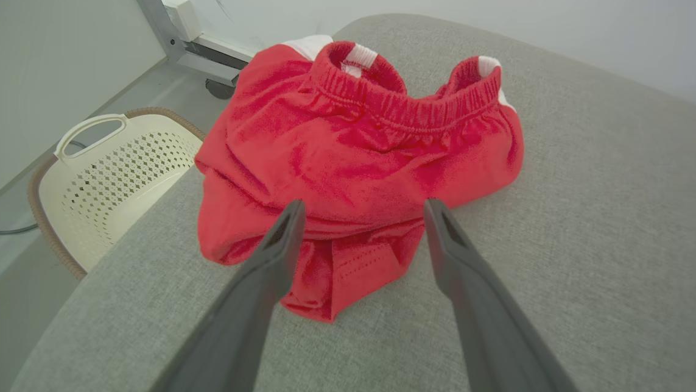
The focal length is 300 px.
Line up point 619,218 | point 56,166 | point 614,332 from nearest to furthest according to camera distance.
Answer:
point 614,332 < point 619,218 < point 56,166

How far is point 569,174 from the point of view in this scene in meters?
0.184

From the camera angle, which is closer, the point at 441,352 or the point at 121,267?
the point at 441,352

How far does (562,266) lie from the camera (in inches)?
5.91

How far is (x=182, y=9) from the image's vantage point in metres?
0.667

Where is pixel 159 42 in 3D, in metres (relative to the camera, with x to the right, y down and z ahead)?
(-0.434, -0.354, 0.679)

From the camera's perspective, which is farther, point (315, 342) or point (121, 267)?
point (121, 267)

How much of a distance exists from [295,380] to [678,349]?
0.187 metres

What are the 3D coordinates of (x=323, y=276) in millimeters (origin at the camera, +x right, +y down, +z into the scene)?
(-12, 39, 142)

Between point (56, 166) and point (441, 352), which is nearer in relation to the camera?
point (441, 352)

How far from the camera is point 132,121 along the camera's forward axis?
0.529 metres

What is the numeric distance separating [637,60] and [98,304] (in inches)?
23.46

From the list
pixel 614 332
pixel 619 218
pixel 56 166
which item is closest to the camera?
pixel 614 332

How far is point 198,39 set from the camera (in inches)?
28.66

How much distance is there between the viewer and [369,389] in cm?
12.9

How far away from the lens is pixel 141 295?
0.539ft

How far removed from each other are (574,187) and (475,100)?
8.9 cm

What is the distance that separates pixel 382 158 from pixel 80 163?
60.3 centimetres

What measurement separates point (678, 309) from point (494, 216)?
0.103 metres

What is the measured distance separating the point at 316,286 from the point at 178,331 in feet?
0.254

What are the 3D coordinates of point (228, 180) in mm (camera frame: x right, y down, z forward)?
(-64, -9, 160)

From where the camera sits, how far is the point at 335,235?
14.4 cm
